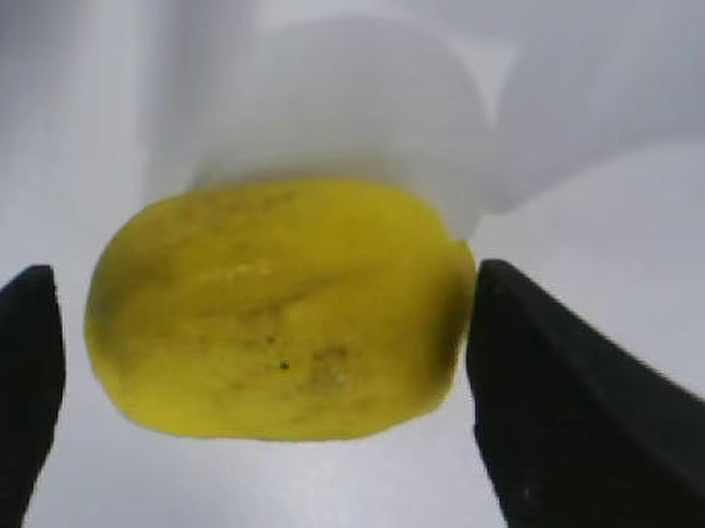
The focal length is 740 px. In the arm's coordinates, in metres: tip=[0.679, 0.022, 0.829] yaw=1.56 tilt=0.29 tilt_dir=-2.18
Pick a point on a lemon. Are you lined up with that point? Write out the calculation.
Lemon: at (317, 353)
Spot straight below the gripper: (307, 220)
Error right in the picture ≈ 0.010 m
Error up in the picture ≈ -0.002 m
Picture right, in the arm's axes = (cos(yaw), sin(yaw)) = (cos(1.56), sin(1.56)) = (0.011, 1.000)
Picture up, in the arm's axes = (-sin(yaw), cos(yaw)) = (-1.000, 0.011)
Move = error right × picture right + error up × picture up = 0.010 × (0.011, 1.000) + (-0.002) × (-1.000, 0.011) = (0.002, 0.010) m
Target = tip + move = (0.679, 0.022) + (0.002, 0.010) = (0.681, 0.032) m
Length of the move = √(0.002² + 0.010²) = 0.010 m
Lined up (within 0.02 m)? 0.010 < 0.02, so yes
